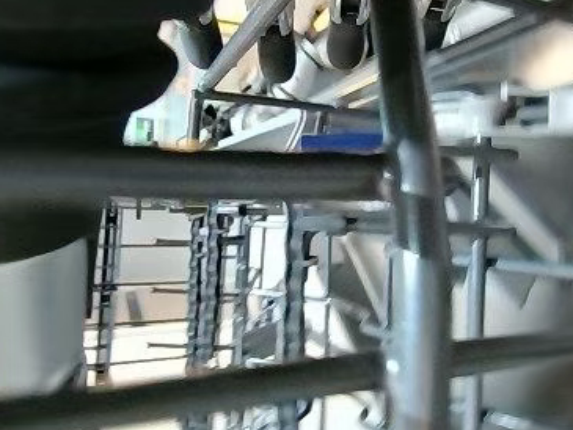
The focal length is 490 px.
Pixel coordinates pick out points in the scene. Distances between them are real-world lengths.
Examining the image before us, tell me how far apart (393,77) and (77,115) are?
0.042 metres

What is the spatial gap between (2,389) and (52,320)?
23 mm

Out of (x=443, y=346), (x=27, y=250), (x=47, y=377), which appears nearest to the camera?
(x=443, y=346)

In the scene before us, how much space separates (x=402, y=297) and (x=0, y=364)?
0.357 feet

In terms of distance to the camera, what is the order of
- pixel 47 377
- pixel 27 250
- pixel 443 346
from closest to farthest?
pixel 443 346
pixel 27 250
pixel 47 377

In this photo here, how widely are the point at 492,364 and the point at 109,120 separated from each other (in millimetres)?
68

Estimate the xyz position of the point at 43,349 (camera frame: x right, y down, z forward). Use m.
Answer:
(-0.061, 0.034, 0.125)

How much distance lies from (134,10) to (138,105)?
0.013m

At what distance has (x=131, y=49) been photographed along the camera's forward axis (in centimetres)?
6.5

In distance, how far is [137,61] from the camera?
66 millimetres

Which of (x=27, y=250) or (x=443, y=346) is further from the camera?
(x=27, y=250)

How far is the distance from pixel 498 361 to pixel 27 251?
90 millimetres

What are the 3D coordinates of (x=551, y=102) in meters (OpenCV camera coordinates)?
(0.078, -0.033, 0.146)

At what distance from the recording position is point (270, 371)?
6.3 cm

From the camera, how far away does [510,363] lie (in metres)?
0.079

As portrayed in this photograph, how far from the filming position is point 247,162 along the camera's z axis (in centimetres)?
5.6

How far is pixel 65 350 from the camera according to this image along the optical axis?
0.455 feet

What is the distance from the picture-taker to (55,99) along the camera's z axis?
61mm

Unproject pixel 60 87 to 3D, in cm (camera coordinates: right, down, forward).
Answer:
(-2.8, -1.6, 6.1)

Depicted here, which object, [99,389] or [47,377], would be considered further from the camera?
[47,377]

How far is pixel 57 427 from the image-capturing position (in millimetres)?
55

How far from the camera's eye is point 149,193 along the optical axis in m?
0.054
